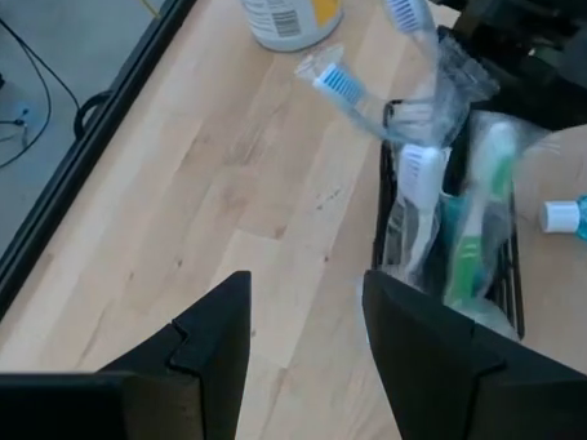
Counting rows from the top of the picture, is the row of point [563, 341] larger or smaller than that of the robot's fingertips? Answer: larger
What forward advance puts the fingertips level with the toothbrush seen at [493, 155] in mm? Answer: 90 mm
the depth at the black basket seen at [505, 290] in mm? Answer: 292 mm
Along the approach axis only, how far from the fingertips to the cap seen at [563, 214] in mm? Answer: 176 mm
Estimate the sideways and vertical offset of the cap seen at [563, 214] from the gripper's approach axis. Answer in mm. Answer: right 197 mm; down 45 mm
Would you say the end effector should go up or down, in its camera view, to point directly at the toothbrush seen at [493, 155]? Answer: up
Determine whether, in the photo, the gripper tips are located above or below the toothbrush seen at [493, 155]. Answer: below
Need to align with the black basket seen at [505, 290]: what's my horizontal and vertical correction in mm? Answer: right 157 mm; down 97 mm
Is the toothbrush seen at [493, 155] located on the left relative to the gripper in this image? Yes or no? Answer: no
